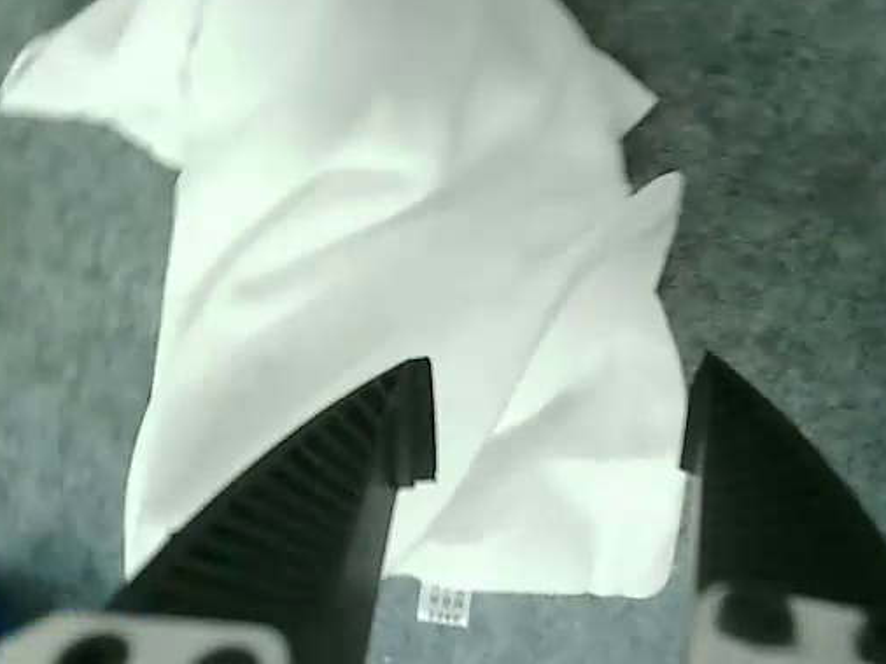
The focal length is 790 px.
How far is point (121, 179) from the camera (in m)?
0.217
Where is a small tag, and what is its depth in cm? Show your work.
Location: (445, 607)
Endpoints: (420, 602), (468, 610)
Size in the image = √((468 - 420)² + (610 - 602)²) = 49 px
Actual size ≈ 1.5 cm
Distance = focal length × actual size / size in the image = 790 × 1.5 / 49 = 24.2 cm
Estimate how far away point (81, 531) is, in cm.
25.1
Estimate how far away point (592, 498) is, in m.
0.205
